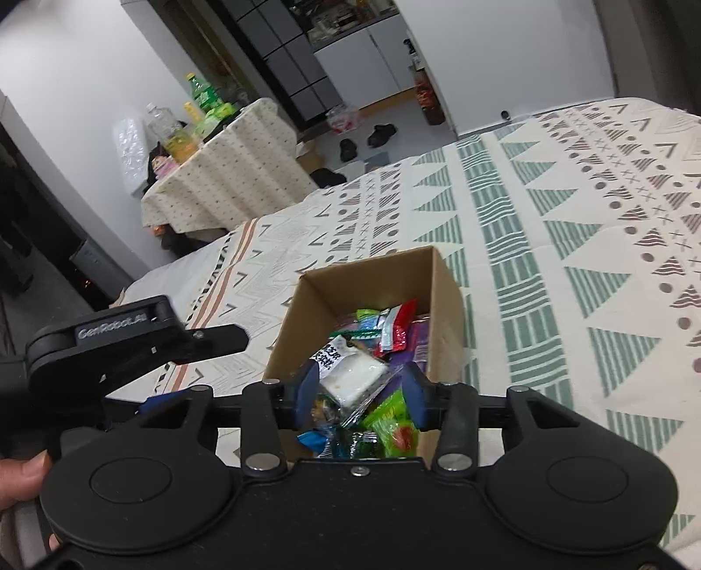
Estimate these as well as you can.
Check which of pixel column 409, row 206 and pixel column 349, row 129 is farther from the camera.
pixel column 349, row 129

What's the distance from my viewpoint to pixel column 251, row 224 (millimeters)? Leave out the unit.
825

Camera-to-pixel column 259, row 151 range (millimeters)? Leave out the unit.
911

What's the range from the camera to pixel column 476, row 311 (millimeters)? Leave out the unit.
332

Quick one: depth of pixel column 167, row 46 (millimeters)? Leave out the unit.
1200

